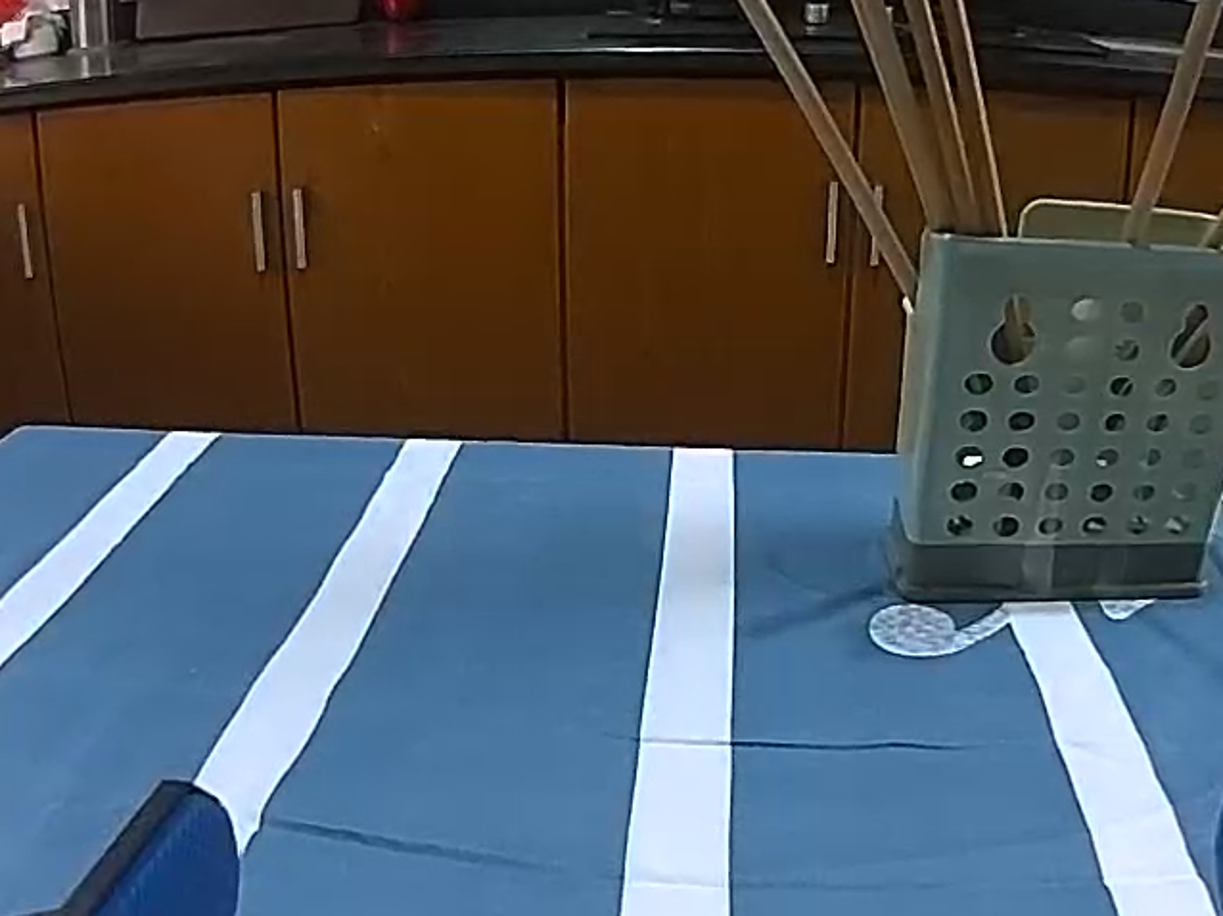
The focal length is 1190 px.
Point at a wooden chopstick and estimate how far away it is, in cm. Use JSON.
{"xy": [898, 104], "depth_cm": 36.4}
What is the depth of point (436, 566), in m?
0.46
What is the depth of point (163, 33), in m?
1.82
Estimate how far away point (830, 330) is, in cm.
158.8
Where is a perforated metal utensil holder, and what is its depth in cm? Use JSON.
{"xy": [1078, 372], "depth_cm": 41.3}
